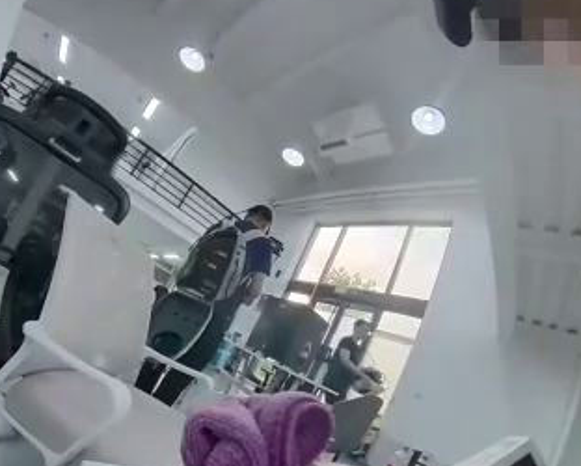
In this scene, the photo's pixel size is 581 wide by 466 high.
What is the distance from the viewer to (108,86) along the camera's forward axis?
5.351 metres

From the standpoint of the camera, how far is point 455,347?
3.582m

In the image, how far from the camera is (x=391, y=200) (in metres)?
6.014

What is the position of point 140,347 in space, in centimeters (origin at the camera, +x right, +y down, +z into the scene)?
(-50.1, 35.9, 79.9)

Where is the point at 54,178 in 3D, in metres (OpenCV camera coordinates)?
(-0.598, -0.188, 0.622)

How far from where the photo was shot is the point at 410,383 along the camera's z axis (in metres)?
3.613

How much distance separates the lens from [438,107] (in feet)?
15.694

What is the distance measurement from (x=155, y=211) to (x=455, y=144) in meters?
5.971

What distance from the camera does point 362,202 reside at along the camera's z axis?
258.60 inches

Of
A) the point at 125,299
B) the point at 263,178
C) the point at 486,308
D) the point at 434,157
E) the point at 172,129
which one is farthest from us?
the point at 263,178

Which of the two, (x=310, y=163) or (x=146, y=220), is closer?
(x=146, y=220)

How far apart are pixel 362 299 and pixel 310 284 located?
1349 mm

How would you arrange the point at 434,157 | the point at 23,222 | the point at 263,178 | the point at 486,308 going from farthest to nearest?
the point at 263,178, the point at 434,157, the point at 486,308, the point at 23,222

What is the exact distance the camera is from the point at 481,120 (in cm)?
438.7

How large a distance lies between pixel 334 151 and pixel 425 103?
194.2cm

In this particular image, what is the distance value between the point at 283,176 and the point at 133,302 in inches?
276.72

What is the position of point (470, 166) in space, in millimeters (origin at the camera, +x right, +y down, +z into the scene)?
(3152, -1318, 4904)

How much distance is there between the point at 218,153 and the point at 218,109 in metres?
1.024

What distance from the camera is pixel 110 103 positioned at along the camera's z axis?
5.544m

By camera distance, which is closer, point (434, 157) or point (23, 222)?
point (23, 222)

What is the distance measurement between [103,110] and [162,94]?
6072mm

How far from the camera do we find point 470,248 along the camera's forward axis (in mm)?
4384

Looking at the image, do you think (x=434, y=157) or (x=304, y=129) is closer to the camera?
(x=434, y=157)
